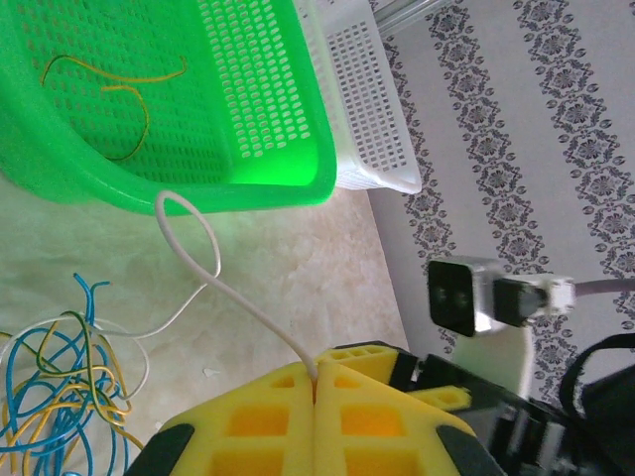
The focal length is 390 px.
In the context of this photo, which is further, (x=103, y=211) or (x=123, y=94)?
(x=123, y=94)

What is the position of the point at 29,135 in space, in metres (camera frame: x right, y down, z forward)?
(-0.098, -0.037, 0.134)

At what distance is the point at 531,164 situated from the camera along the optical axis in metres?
0.632

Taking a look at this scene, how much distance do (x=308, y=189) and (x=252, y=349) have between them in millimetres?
146

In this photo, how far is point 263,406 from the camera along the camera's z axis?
7.2cm

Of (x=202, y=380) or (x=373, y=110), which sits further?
(x=373, y=110)

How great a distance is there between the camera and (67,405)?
191mm

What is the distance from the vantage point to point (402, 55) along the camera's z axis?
74.0 centimetres

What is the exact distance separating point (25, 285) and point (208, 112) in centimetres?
22.1

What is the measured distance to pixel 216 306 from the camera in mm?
314

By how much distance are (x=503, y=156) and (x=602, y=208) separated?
166 mm

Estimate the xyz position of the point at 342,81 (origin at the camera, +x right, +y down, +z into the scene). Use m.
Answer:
(0.051, -0.257, 0.628)

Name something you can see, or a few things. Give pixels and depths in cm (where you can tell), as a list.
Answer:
- green basket [258,188]: 23.9 cm
- cream-white cable [216,260]

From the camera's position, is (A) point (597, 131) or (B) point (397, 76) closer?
(A) point (597, 131)

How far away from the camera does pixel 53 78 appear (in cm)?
24.1

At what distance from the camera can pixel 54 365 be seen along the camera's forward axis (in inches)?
7.96

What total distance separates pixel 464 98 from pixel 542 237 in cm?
27.2

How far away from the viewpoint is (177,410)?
0.846 feet
